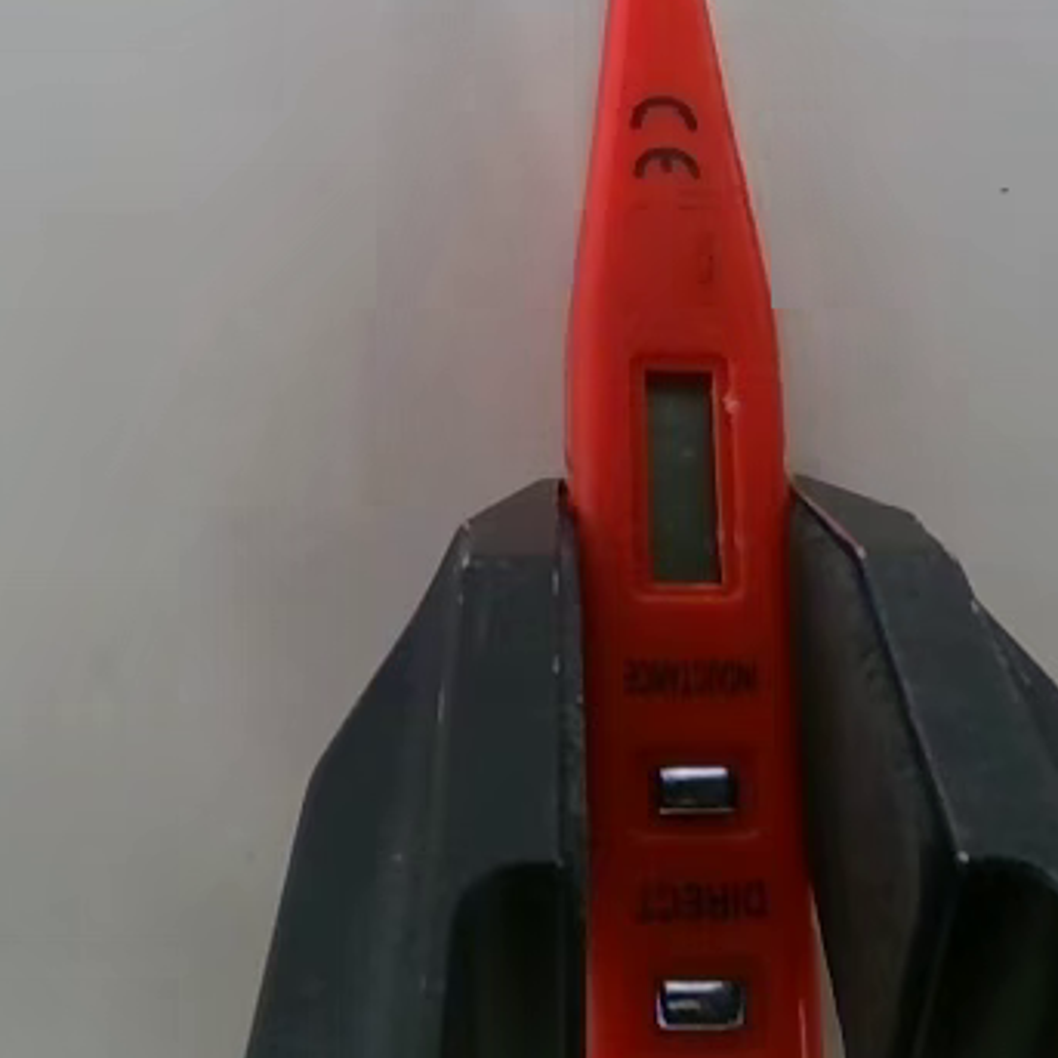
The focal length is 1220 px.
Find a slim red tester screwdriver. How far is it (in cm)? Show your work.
Pixel: (673, 491)
Edge pixels: (570, 431), (782, 425)
Apparent span = √((782 - 570)² + (431 - 425)²) = 212 px
Actual span ≈ 1.6 cm
Depth = focal length × actual span / apparent span = 1220 × 1.6 / 212 = 9.2 cm
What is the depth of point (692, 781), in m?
0.082
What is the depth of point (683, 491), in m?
0.088
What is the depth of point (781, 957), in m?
0.082
